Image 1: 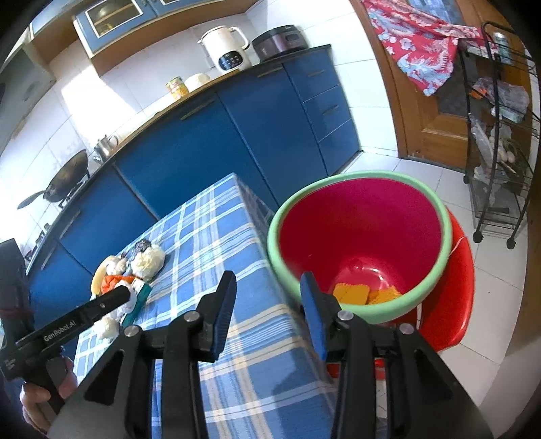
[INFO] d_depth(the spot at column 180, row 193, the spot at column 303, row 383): 60.7 cm
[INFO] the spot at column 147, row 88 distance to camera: 85.8 cm
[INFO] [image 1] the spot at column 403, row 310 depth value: 16.3 cm
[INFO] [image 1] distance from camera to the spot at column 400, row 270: 36.0 cm
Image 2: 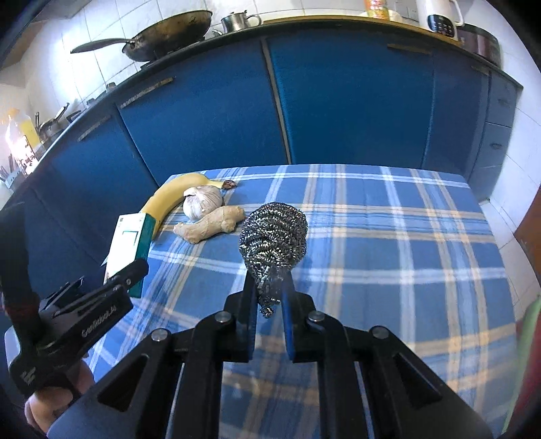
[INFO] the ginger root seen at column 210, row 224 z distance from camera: 23.1 cm
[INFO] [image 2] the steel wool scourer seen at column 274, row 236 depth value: 11.2 cm
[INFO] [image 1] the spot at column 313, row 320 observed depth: 8.6 cm
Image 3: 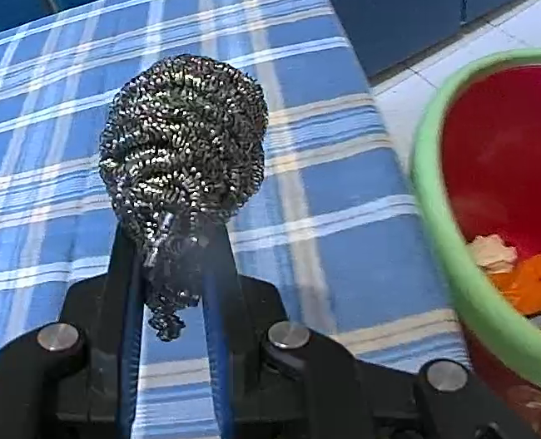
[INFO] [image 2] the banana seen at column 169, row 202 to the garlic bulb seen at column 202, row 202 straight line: 8.3 cm
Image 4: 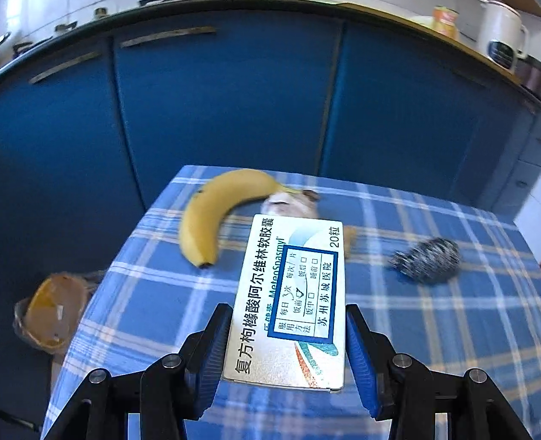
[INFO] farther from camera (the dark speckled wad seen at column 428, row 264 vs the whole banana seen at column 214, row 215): The whole banana
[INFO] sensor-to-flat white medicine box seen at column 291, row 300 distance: 11.1 cm
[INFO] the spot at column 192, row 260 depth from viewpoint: 21.5 cm
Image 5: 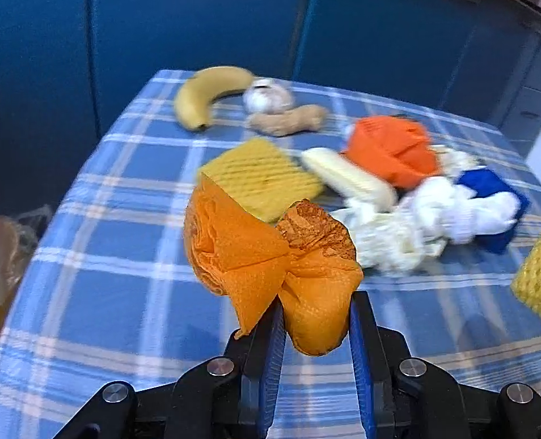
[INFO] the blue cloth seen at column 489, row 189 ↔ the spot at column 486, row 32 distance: 76.9 cm
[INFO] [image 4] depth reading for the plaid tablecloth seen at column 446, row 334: 17.5 cm
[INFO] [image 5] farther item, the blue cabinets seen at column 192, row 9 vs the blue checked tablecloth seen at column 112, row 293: The blue cabinets
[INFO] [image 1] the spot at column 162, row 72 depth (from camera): 86.5 cm
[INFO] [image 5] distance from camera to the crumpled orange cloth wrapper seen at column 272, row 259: 11.0 cm
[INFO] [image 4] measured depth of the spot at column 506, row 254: 24.9 cm
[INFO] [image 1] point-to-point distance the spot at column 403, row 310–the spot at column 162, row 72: 144.1 cm
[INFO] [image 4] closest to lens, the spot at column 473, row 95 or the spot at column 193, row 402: The spot at column 193, row 402
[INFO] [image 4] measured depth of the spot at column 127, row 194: 48.2 cm
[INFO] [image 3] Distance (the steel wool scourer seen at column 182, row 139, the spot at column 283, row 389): 6.0 cm
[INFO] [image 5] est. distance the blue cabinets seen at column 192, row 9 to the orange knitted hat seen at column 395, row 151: 44.2 cm
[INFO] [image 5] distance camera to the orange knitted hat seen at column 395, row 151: 26.9 cm
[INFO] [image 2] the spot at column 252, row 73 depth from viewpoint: 35.7 cm
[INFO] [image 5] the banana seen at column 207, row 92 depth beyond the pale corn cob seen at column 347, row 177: 10.9 cm
